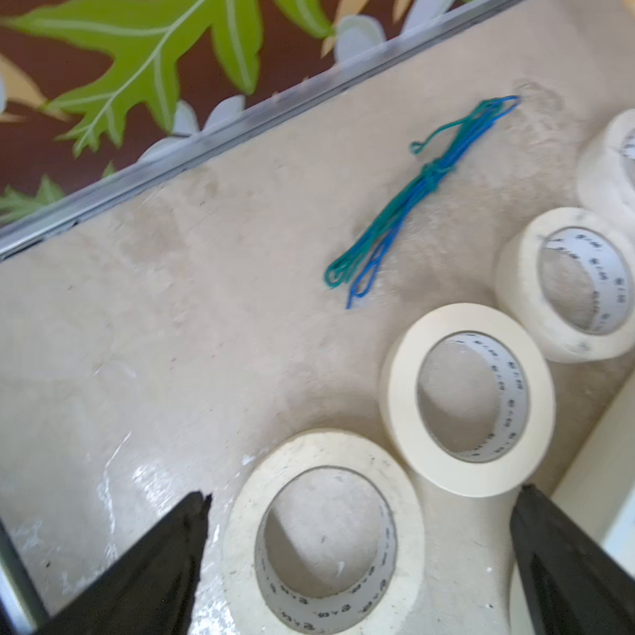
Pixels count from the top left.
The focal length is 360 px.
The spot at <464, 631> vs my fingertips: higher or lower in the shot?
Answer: lower
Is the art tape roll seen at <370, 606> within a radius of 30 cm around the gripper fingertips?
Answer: yes
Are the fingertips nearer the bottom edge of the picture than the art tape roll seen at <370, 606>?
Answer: no
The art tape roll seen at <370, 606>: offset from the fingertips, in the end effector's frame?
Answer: 0.1 cm right, 14.4 cm down, 4.7 cm forward
